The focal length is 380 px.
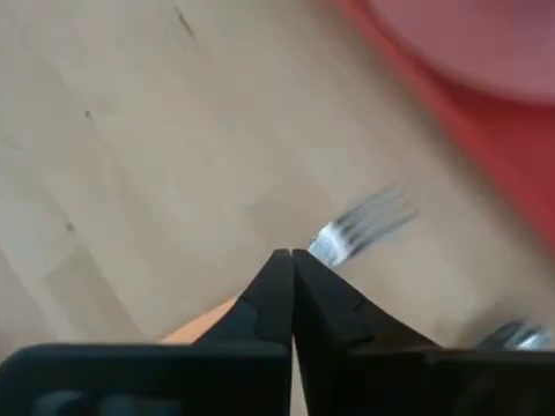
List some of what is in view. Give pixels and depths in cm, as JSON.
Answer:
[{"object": "fork", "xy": [364, 225], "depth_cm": 22.4}]

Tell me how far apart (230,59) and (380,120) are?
10.2 centimetres

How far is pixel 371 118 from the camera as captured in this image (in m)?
0.231

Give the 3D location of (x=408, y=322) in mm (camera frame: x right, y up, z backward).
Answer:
(74, -65, -217)

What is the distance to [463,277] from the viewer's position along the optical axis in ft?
0.717

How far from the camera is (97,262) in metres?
0.229

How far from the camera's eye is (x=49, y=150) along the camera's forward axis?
238 millimetres

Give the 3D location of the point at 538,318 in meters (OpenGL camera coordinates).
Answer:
(0.143, -0.061, -0.215)

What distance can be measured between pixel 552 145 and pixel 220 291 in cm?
21.0

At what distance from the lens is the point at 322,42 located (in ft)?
0.781

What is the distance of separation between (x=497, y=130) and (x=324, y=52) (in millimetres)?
112

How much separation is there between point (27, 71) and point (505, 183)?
309 mm

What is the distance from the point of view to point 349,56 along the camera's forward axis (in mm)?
236

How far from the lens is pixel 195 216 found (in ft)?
0.751

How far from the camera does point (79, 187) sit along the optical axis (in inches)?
9.22
